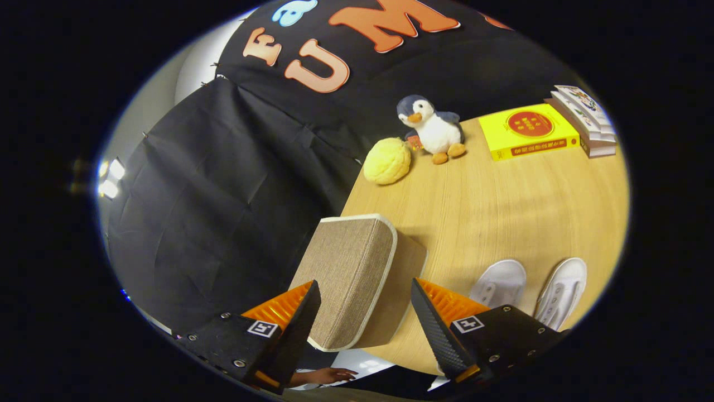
> depth of the surface at (367, 285)
Round it. Reply in plain English.
From the viewpoint of this photo, the surface at (367, 285) is 10 in away.
> Determine whether the surface at (355, 149) is positioned at a distance of less than 60 in from the camera. Yes or no?
yes
> Which has the lower depth value, the surface at (338, 142) or the surface at (437, 115)? Reply in plain English.
Of the surface at (338, 142) and the surface at (437, 115), the shallower in depth is the surface at (437, 115).
> From the camera's point of view, which is nearer: the surface at (458, 82) or the surface at (357, 80)? Reply in plain English.
Comparing the surface at (458, 82) and the surface at (357, 80), the smaller distance from the camera belongs to the surface at (458, 82).
> Tell me if the surface at (456, 271) is beyond 5 in from the camera. Yes or no?
yes
> Now find how far the surface at (437, 115) is from the surface at (355, 149). Round it. Reply in plain English.
The Euclidean distance from the surface at (355, 149) to the surface at (437, 115) measures 28 in.
> How distant is the surface at (458, 82) from the surface at (357, 80)? Round it. Reply in plain English.
The surface at (357, 80) and the surface at (458, 82) are 16 in apart.
